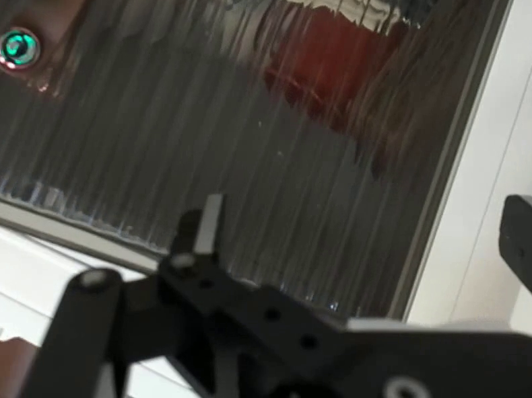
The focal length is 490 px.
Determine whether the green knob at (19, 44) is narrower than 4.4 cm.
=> yes
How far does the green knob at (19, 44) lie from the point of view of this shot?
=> approx. 27.9 cm
